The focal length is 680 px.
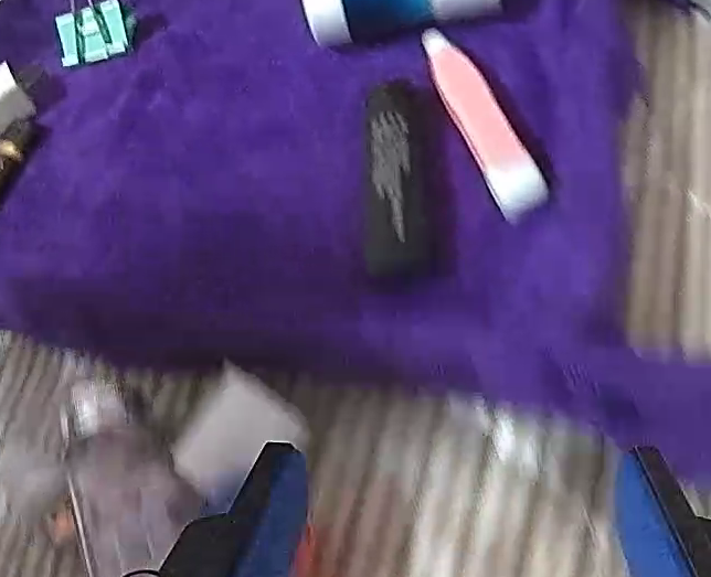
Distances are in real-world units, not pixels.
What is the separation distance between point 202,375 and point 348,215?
0.235ft

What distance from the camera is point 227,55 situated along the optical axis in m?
0.29

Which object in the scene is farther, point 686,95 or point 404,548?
point 686,95

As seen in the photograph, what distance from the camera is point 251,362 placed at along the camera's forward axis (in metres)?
0.19

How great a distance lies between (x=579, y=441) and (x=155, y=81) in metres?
0.24

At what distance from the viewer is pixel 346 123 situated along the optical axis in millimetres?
250

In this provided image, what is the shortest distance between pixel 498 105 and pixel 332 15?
75 millimetres

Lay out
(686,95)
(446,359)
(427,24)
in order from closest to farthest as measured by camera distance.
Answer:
(446,359) → (686,95) → (427,24)

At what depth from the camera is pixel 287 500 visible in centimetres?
11.0

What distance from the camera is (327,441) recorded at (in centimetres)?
19.6

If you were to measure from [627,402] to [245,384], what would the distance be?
9.9 centimetres

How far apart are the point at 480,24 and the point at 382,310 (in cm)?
13.2

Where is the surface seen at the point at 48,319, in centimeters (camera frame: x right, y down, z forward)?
(-10.5, 1.0, 21.4)

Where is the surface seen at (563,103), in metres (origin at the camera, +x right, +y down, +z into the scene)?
(0.065, -0.060, 0.204)

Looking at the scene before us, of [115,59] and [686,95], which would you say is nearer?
[686,95]

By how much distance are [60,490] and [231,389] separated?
0.09 m

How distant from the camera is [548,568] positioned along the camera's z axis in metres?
0.16

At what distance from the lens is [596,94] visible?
0.623 feet

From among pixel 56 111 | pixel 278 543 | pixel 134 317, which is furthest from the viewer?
pixel 56 111

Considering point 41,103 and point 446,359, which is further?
point 41,103

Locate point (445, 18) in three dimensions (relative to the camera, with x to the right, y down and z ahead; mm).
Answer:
(33, -107, 253)

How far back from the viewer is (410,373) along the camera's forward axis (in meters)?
0.17

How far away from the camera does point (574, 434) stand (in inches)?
6.95
